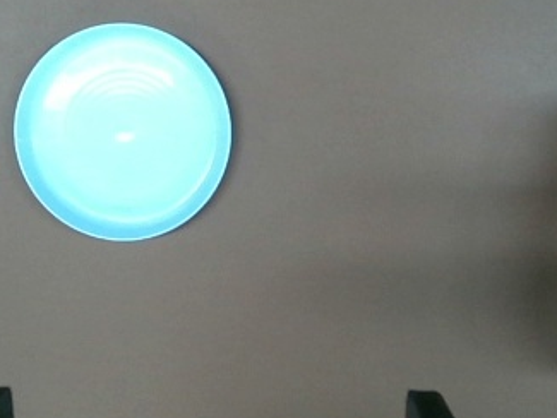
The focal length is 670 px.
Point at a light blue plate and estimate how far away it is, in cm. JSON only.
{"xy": [120, 127], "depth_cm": 57.9}
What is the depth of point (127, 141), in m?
0.58
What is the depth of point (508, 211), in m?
0.59
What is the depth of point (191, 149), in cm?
57.9
